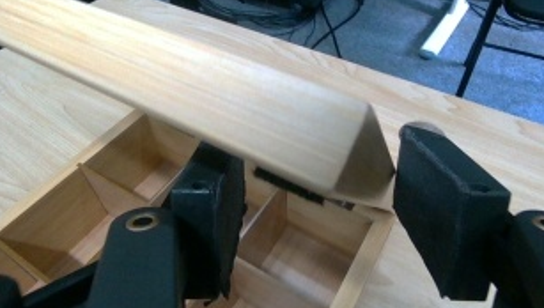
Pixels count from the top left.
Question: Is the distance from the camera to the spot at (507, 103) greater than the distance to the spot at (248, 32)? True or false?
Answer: true

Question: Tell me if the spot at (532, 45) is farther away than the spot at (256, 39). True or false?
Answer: true

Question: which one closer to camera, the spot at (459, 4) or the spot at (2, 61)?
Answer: spot at (2, 61)

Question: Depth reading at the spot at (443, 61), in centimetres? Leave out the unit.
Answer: 149

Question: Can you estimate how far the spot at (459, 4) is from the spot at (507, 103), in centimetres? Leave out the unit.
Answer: 57

